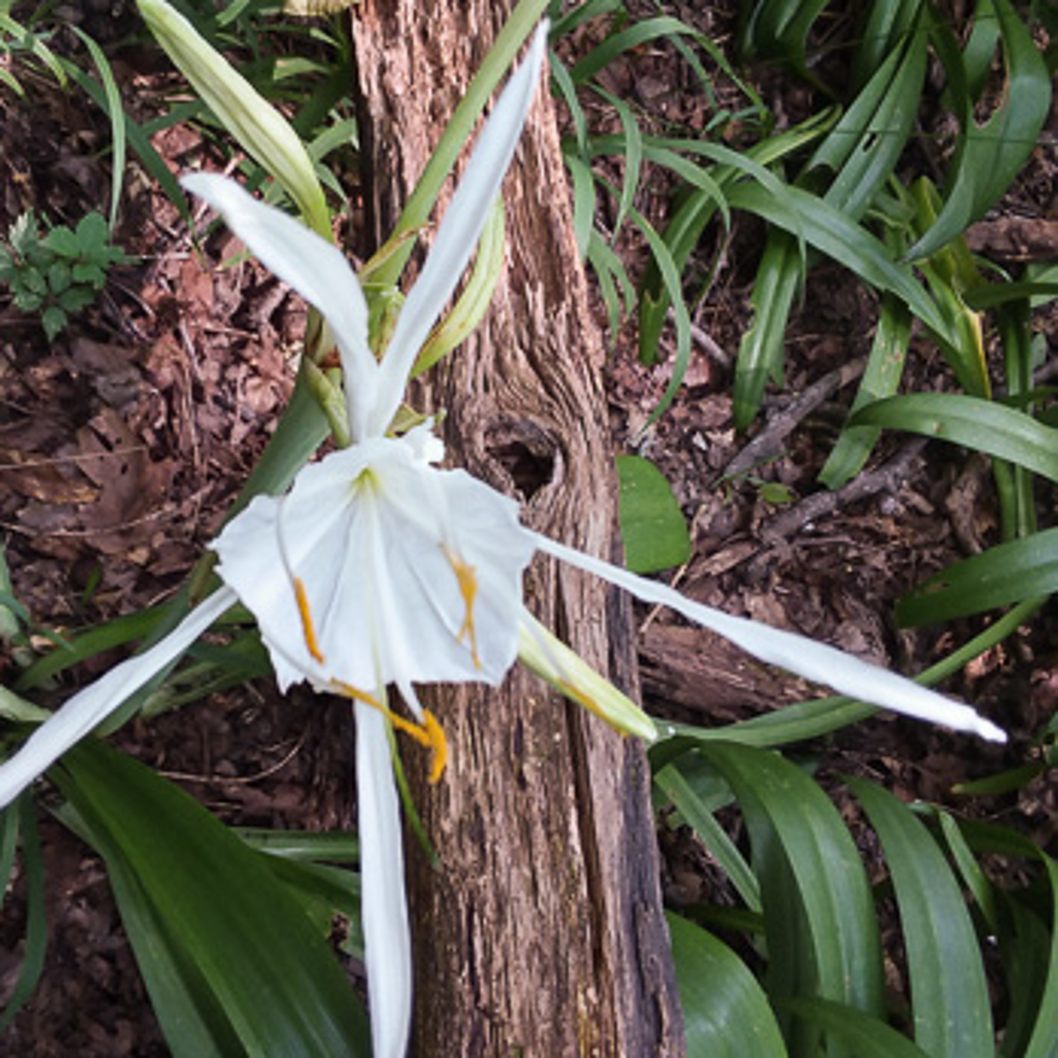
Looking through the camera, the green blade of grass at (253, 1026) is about 0.51 m away.
